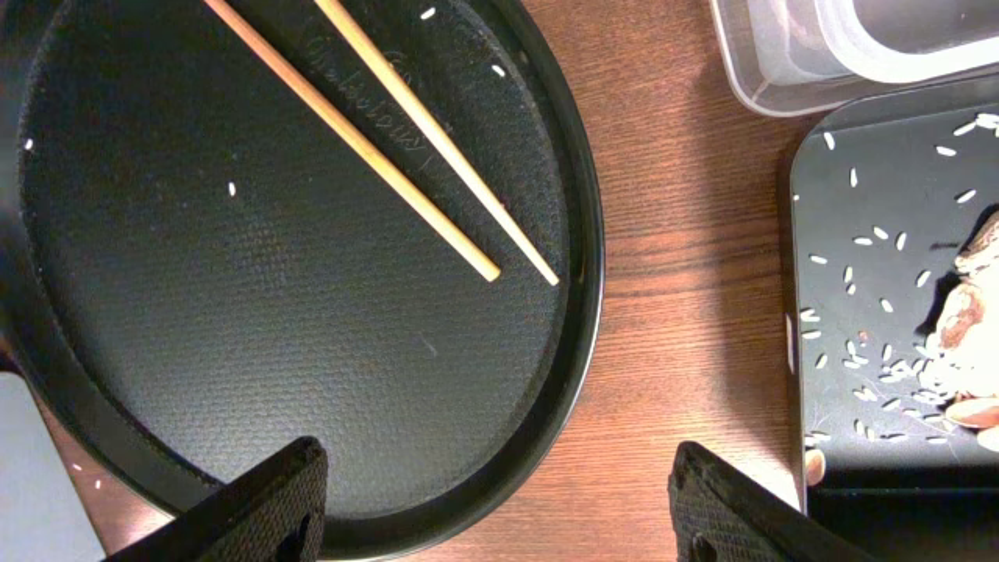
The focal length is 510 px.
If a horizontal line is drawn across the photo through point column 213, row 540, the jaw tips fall above it.
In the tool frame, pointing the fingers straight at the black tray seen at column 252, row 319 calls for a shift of 139 millimetres to the left and 68 millimetres down.
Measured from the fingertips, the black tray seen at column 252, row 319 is 238 millimetres away.
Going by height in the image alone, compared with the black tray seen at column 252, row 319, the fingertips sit lower.
